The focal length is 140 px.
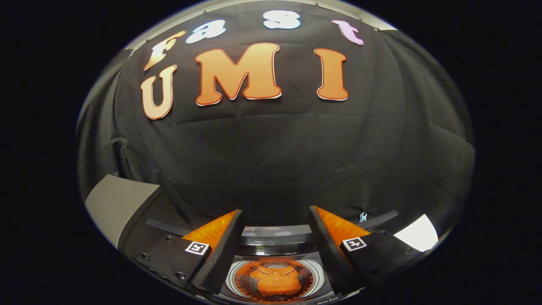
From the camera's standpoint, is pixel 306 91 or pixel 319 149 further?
pixel 319 149

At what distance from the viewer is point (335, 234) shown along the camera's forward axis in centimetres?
8.8

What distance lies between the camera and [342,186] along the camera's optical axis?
756 mm

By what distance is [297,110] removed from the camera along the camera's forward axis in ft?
1.810

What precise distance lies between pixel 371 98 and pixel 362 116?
132 millimetres

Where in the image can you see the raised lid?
(271,241)

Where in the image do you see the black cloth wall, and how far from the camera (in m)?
(271, 160), 0.654 m

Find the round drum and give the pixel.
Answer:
(316,277)

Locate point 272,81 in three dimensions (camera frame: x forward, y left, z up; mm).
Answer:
(486, 8, 356)

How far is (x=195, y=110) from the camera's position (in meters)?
0.520

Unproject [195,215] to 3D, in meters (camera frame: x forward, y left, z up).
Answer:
(0.855, 0.603, -0.503)

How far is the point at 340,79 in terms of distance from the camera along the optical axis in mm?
480

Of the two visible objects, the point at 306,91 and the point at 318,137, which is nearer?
the point at 306,91

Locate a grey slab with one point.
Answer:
(116, 203)

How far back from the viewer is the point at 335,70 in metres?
0.458

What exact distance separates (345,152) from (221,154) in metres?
0.625

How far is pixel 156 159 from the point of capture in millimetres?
632

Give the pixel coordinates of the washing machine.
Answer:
(275, 296)

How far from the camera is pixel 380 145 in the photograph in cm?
64.0

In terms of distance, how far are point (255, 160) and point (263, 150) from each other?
0.068m

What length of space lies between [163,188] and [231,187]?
57.7cm

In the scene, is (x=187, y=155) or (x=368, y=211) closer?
(x=187, y=155)
